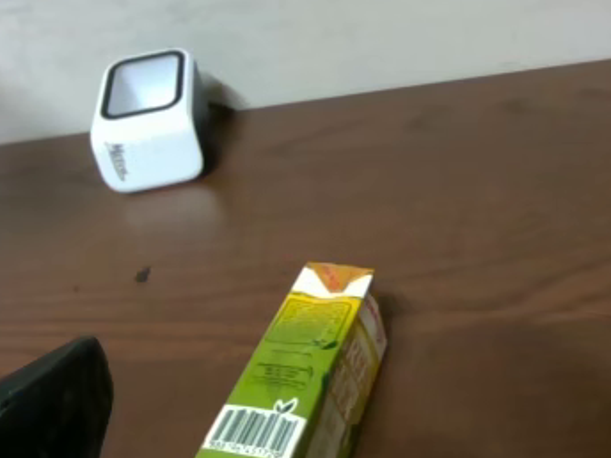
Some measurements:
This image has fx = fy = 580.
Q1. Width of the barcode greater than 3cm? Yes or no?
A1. No.

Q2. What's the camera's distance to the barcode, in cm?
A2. 21.7cm.

